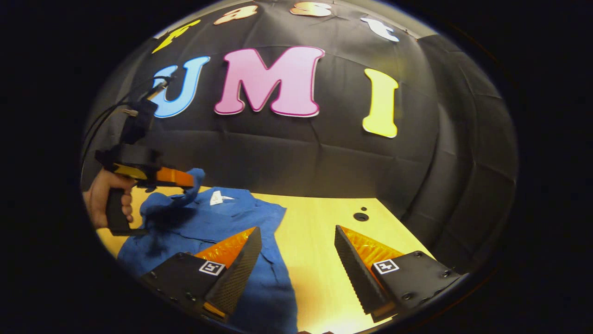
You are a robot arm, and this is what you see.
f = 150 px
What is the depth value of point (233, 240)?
10.7 centimeters.
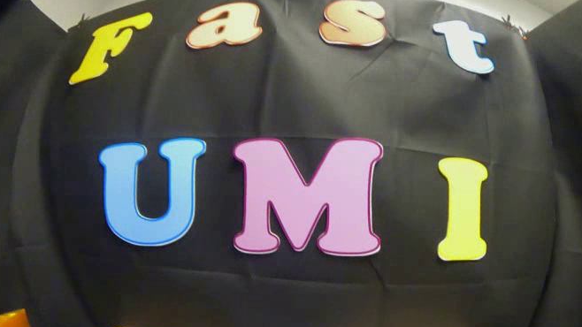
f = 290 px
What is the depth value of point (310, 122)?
71.1 centimeters.
